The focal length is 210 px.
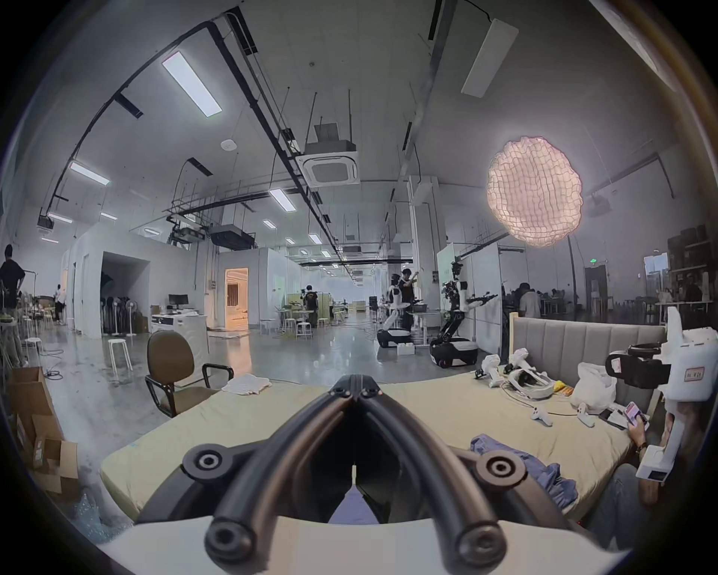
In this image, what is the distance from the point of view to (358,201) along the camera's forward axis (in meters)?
7.95

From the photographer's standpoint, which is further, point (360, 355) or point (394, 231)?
point (394, 231)

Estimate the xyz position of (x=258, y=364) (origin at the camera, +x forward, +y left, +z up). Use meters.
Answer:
(3.297, 1.773, -1.332)

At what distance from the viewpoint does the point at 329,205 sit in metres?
8.08

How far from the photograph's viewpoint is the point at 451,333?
9.580ft

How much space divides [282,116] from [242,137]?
1.24 metres

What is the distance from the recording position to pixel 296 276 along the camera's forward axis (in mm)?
8236

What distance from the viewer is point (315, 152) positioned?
2.86 m

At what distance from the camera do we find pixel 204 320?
2.25 metres

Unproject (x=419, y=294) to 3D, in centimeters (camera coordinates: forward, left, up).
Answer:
(630.3, -183.9, -17.3)

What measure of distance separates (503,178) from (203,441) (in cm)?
233.3

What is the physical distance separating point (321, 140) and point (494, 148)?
4888 mm

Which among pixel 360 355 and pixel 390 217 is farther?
pixel 390 217

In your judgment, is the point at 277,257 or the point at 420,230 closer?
the point at 420,230

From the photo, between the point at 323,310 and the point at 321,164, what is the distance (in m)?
5.39

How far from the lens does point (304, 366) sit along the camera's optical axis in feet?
10.74

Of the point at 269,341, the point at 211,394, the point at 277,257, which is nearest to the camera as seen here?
the point at 211,394

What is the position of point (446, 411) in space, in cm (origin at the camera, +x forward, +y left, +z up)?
(82.4, -40.2, -56.9)

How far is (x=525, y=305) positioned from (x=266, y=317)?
7323 millimetres

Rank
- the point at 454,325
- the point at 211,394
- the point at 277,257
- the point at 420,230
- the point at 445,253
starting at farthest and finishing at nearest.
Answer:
1. the point at 277,257
2. the point at 420,230
3. the point at 445,253
4. the point at 454,325
5. the point at 211,394

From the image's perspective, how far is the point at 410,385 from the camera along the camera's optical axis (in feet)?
3.97

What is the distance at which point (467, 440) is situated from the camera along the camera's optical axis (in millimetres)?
581

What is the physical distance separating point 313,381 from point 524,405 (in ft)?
8.06
